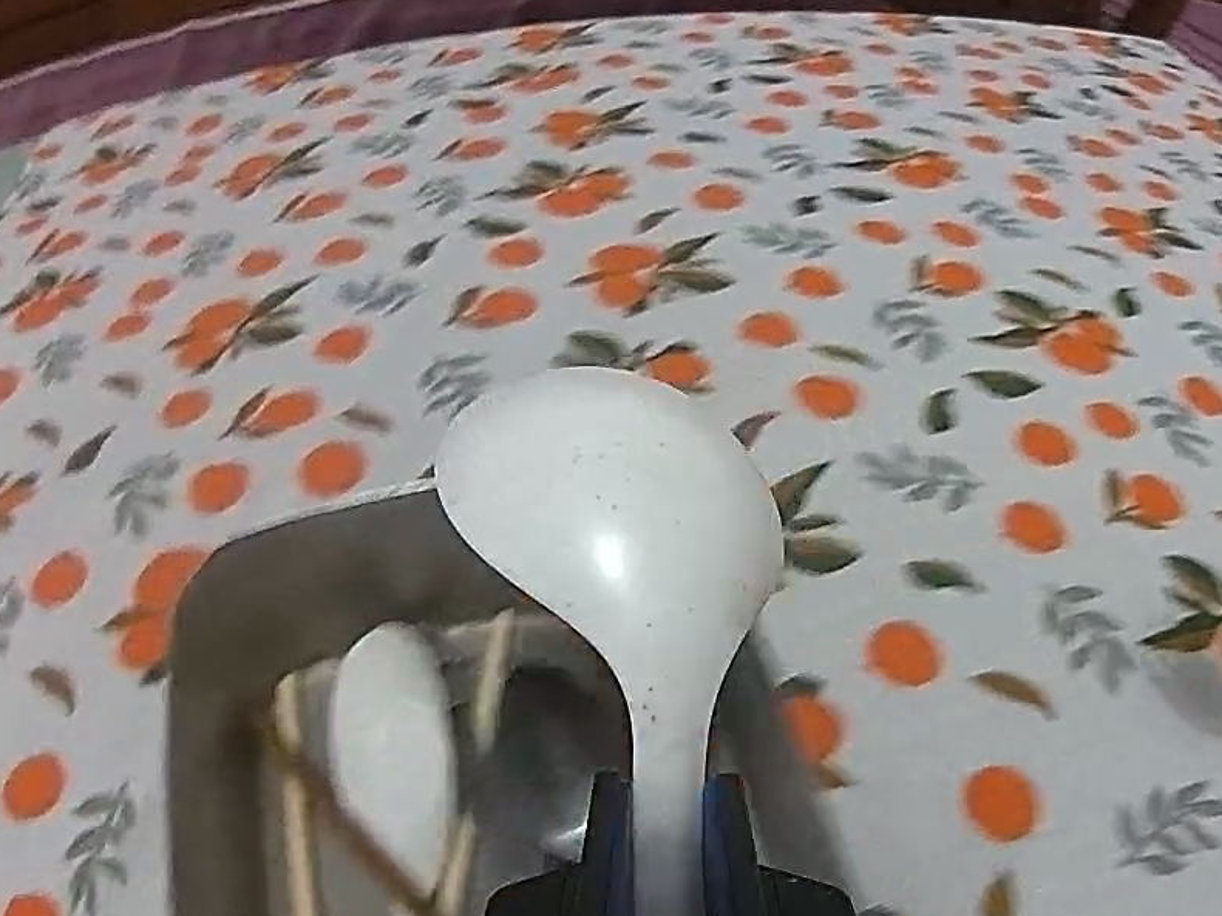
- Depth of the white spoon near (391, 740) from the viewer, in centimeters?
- 20.7 centimeters.
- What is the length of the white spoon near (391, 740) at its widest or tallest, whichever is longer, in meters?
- 0.056 meters.
